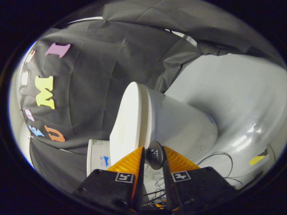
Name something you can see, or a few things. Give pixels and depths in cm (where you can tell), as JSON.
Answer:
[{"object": "white bowl", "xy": [181, 125]}, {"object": "glossy white floor", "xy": [237, 98]}, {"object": "label", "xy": [97, 143], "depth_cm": 56.6}, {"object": "white toilet lid", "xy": [128, 119]}, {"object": "black cloth wall", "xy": [102, 74], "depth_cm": 81.6}, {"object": "dark round knob", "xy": [155, 155]}]

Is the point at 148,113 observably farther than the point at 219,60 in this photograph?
No

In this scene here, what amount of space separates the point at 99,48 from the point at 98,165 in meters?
1.033

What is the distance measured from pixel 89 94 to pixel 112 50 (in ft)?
1.753

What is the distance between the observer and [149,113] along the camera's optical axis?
0.588 feet

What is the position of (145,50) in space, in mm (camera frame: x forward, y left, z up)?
(705, 1, 582)

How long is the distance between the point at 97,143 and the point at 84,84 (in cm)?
64.5

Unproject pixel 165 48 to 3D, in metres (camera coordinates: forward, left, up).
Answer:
(0.667, -0.173, 0.590)

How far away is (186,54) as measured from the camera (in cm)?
61.1

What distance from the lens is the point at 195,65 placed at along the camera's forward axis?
597 mm

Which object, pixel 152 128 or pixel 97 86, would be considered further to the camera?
pixel 97 86

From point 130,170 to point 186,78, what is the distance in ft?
2.576

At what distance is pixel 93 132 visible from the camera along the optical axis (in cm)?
111.5

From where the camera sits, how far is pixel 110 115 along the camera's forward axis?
107.2 centimetres

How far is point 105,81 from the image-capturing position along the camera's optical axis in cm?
86.2

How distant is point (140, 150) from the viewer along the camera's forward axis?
130mm

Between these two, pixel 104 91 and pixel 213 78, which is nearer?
pixel 213 78

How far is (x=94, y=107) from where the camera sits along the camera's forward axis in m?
0.958
